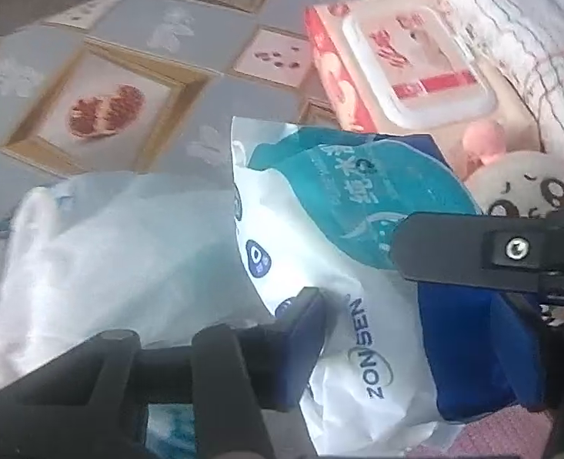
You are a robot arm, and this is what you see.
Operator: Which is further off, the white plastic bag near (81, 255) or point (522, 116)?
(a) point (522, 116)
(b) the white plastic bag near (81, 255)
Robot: (a) point (522, 116)
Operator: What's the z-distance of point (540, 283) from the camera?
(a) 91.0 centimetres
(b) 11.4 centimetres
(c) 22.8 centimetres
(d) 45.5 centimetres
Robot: (b) 11.4 centimetres
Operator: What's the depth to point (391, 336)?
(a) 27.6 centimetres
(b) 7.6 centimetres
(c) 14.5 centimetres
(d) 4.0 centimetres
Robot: (c) 14.5 centimetres
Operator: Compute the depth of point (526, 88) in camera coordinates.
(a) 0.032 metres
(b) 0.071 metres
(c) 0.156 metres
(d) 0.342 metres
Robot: (d) 0.342 metres
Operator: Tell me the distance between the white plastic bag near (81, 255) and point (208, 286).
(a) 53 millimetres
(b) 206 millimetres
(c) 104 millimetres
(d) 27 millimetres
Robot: (a) 53 millimetres
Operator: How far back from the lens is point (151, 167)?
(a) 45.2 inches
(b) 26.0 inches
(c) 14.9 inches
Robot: (c) 14.9 inches
